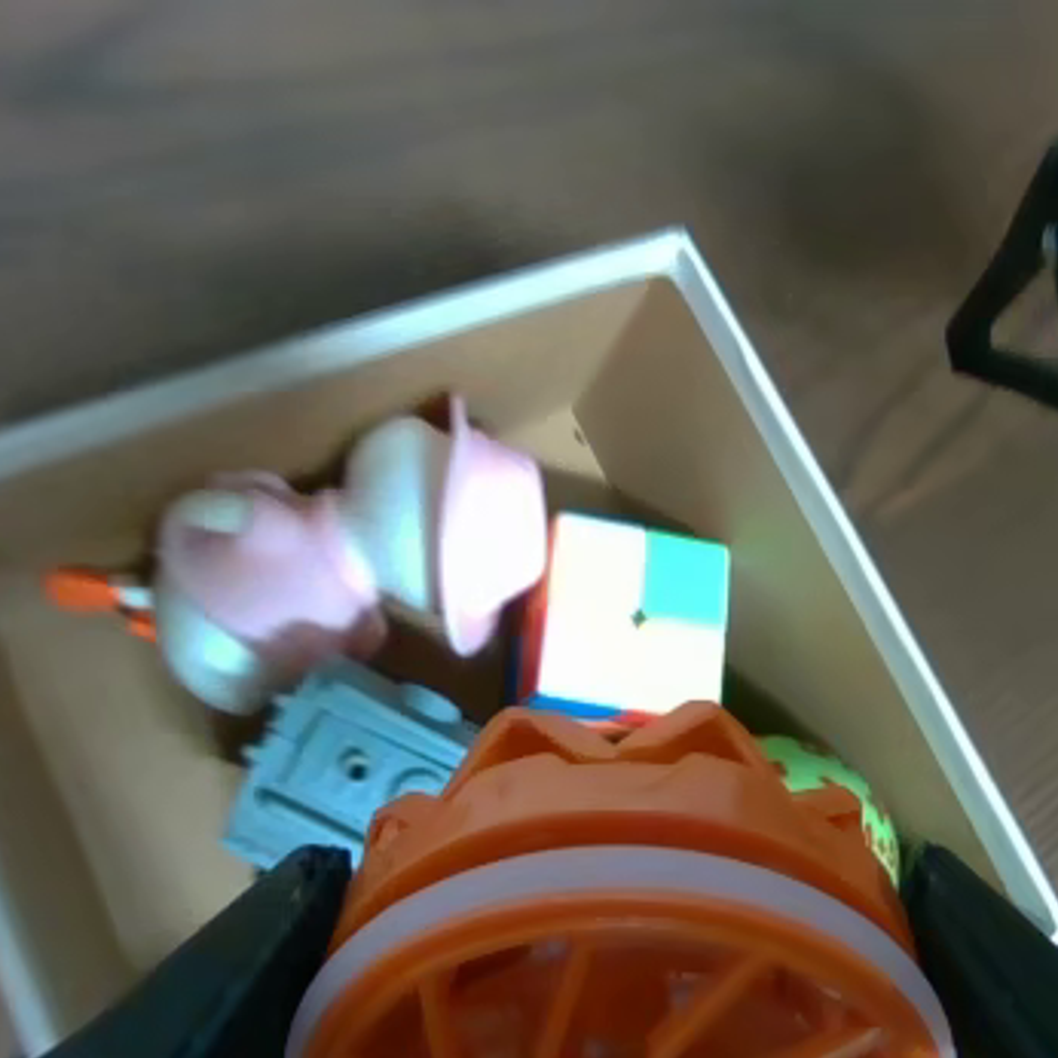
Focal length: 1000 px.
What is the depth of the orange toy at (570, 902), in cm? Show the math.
Real span ≈ 4.2 cm
Opposite edges: (347, 902), (897, 902)
Span in the image = 897 - 347 = 550 px
Depth = focal length * real span / span in the image = 1000 * 4.2 / 550 = 7.6 cm
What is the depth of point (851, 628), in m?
0.232
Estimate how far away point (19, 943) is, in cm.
16.7
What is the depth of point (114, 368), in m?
0.292
